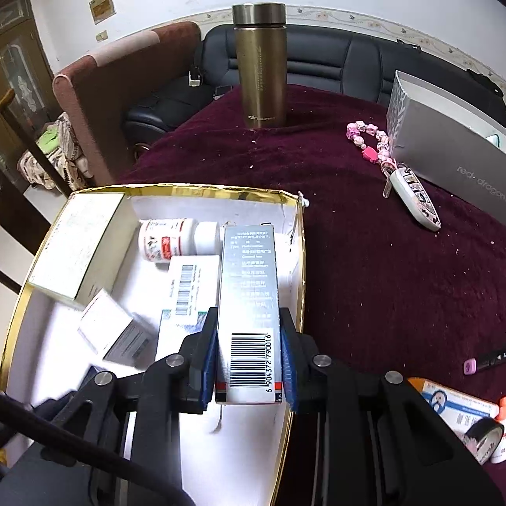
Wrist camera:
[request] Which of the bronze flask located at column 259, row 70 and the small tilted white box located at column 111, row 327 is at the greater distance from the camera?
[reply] The bronze flask sits farther back.
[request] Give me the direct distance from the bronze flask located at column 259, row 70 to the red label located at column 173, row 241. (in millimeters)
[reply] Close to 243 millimeters.
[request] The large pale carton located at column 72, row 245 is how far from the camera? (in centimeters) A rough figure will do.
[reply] It's roughly 16 centimeters from the lens.
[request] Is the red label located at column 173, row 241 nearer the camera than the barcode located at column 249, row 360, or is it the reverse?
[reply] Looks like the barcode.
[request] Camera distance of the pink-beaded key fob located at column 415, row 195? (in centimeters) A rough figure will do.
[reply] I'd estimate 19 centimeters.
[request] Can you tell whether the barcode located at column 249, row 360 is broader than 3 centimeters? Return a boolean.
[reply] False
